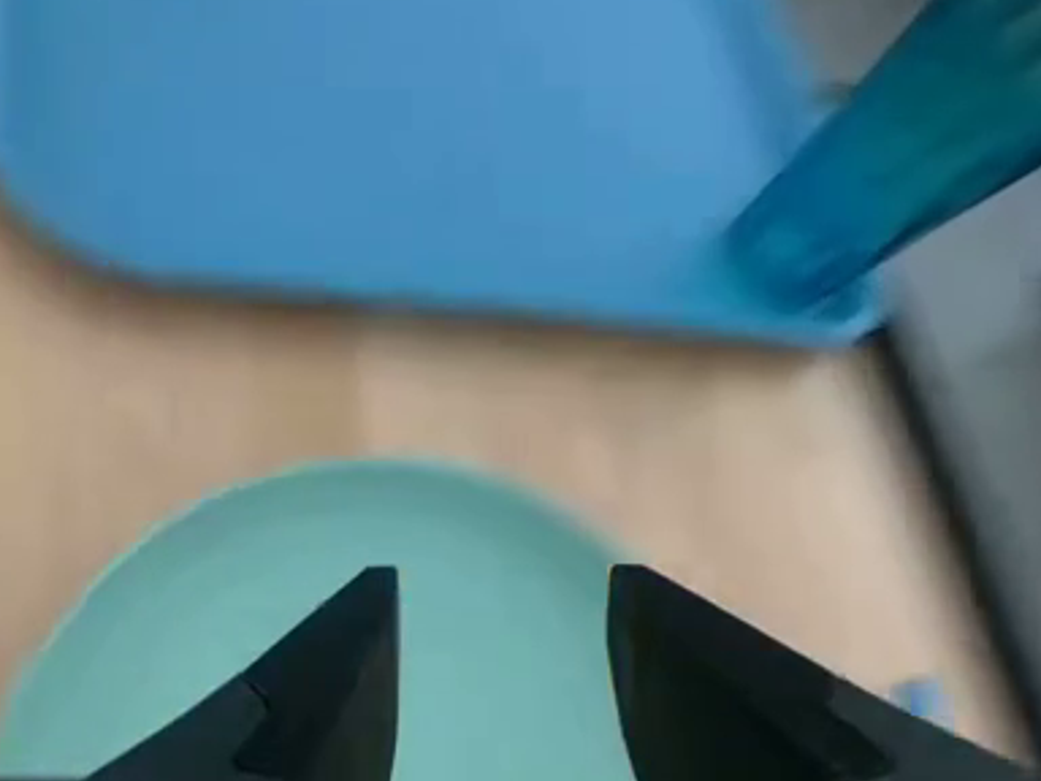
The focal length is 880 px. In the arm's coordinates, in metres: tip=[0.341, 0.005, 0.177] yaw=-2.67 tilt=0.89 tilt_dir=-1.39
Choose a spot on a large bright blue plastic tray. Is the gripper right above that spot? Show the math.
Large bright blue plastic tray: at (456, 134)
Spot straight below the gripper: (247, 777)
Offset right in the image ≈ 0.072 m
Offset up in the image ≈ 0.287 m
Image right, in the arm's axes = (cos(yaw), sin(yaw)) = (cos(-2.67), sin(-2.67)) = (-0.891, -0.454)
Image up, in the arm's axes = (-sin(yaw), cos(yaw)) = (0.454, -0.891)
Move = offset right × image right + offset up × image up = 0.072 × (-0.891, -0.454) + 0.287 × (0.454, -0.891) = (0.066, -0.288) m
New position = tip + move = (0.341, 0.005) + (0.066, -0.288) = (0.407, -0.283) m
Distance to move = √(0.066² + (-0.288)²) = 0.295 m
Lined up (within 0.02 m)? 0.295 ≥ 0.02, so no
